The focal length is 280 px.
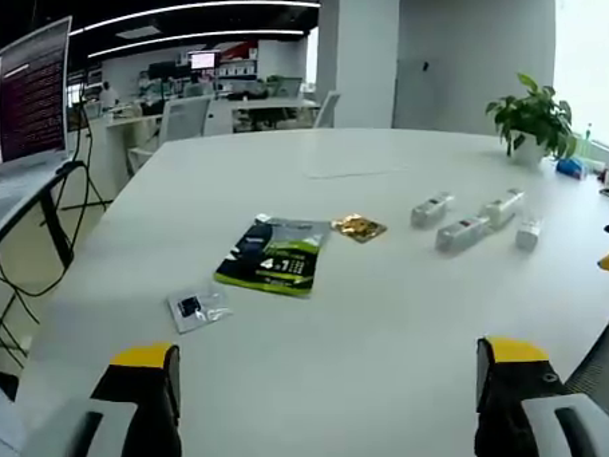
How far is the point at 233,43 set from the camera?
16.063ft

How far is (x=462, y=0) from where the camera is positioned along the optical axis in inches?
82.35

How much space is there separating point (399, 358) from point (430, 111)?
363.2 centimetres

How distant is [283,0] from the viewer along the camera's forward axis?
391.3 cm

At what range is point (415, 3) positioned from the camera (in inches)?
110.41

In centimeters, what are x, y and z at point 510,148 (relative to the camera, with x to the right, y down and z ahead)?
(78.6, -30.2, 84.4)

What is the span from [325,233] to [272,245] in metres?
0.083

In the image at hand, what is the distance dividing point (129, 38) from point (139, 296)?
6798mm

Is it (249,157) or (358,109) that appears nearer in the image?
(249,157)

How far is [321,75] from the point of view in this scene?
2.970m

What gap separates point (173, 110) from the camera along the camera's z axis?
1.499 m

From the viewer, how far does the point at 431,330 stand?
0.809ft

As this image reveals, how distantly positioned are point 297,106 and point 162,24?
4614 mm

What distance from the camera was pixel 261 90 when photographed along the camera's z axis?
296.0 centimetres

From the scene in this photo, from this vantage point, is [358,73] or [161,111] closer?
[161,111]

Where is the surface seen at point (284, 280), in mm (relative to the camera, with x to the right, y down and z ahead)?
(-23, 59, 319)

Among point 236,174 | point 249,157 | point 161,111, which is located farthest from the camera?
point 161,111

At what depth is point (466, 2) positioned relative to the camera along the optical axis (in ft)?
6.730

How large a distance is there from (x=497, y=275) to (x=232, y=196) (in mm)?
471

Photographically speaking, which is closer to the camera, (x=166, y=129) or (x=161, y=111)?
(x=166, y=129)

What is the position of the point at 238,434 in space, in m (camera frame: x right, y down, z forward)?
(-0.052, 0.152, 0.164)

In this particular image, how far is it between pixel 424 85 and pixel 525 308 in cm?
369.1

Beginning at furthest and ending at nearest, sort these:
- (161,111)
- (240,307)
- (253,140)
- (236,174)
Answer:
1. (161,111)
2. (253,140)
3. (236,174)
4. (240,307)
